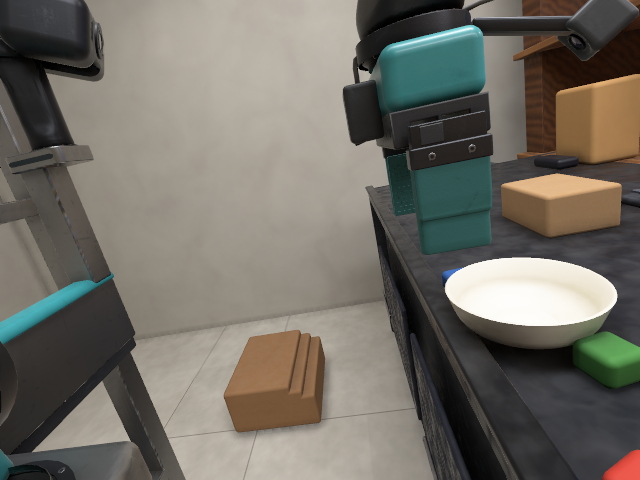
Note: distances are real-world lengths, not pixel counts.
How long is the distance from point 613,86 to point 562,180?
0.68m

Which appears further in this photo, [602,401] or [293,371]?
[293,371]

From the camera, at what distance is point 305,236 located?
89.20 inches

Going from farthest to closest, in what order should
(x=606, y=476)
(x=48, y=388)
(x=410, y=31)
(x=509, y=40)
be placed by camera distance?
(x=509, y=40)
(x=48, y=388)
(x=606, y=476)
(x=410, y=31)

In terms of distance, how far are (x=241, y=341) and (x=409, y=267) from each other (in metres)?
1.86

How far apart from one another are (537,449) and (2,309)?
3009mm

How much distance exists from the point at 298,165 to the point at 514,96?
1352 millimetres

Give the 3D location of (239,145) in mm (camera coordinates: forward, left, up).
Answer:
(2111, 518, 608)

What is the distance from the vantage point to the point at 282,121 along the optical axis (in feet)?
6.74

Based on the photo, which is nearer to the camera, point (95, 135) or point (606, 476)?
point (606, 476)

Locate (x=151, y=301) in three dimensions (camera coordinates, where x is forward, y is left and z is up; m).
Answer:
(2.487, 1.278, -0.466)

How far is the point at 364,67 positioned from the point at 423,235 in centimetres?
12.5

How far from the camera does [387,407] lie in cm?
145.4

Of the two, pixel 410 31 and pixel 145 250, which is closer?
pixel 410 31

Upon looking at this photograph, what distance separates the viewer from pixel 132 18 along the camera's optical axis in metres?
1.93

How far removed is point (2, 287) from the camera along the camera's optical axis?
7.262 feet

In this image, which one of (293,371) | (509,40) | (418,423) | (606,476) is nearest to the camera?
(606,476)

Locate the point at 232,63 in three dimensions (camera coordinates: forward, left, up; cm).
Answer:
(197.2, 52.6, 106.1)

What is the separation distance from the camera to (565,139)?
4.226 ft

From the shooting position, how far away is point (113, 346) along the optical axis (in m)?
0.46

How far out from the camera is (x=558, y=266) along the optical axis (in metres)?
0.45

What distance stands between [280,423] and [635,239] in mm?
1400

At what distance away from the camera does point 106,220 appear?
7.596 ft
